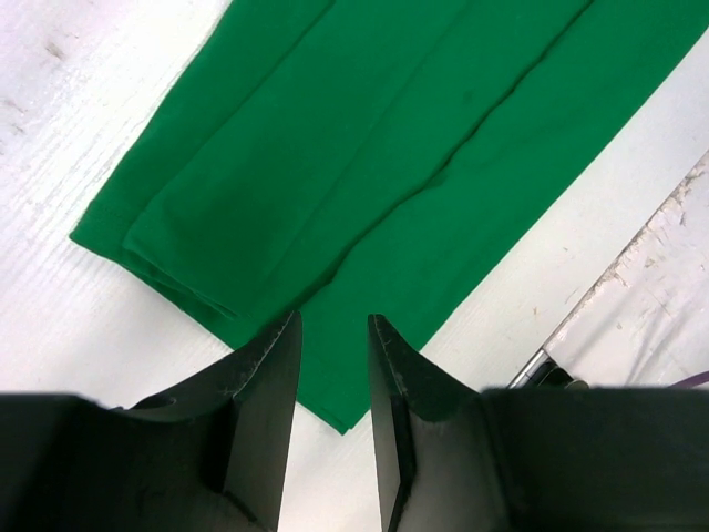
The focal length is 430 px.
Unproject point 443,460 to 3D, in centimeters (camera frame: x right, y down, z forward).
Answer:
(0.9, 1.8, 4.3)

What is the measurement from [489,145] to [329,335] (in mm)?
145

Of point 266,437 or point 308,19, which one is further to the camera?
point 308,19

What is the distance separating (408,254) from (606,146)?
0.511 feet

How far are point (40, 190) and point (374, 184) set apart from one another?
0.16 meters

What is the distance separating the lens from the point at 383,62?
225 mm

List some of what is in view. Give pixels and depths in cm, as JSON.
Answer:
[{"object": "green cloth", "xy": [367, 144], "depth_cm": 23.4}]

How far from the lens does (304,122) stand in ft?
0.72

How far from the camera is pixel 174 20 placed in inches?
7.67

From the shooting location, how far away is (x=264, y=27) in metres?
0.20

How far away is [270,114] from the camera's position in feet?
0.70

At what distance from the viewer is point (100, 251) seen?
20.7 cm

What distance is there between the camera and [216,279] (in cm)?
22.6

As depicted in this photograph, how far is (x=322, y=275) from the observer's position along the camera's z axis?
0.25 m

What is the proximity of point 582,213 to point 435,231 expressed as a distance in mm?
114

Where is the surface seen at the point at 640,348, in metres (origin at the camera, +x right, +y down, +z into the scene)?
(0.234, 0.061, 0.345)

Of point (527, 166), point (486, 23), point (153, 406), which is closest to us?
point (153, 406)

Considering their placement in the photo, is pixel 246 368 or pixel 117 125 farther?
pixel 117 125
